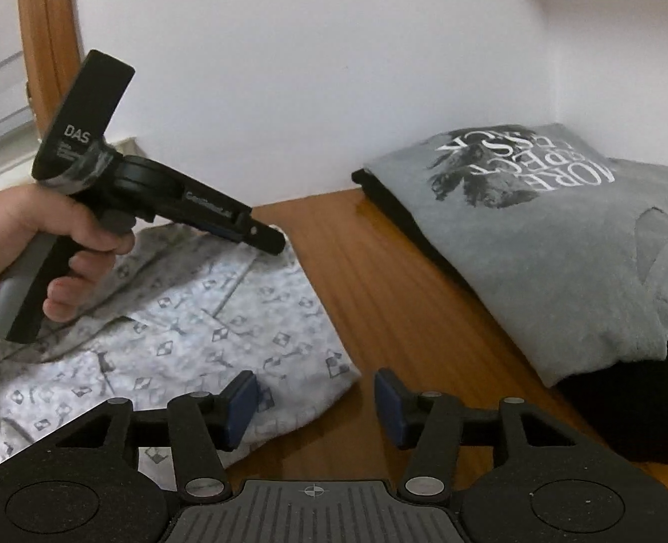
the spot at column 295, row 41 distance to camera (centimeters): 35.0
the spot at column 288, row 284 distance to camera (centimeters): 24.5
the spot at column 244, row 250 distance to camera (centimeters): 28.3
the spot at column 461, row 151 distance to camera (centimeters): 34.9
the spot at column 454, row 376 distance to camera (centimeters): 16.6
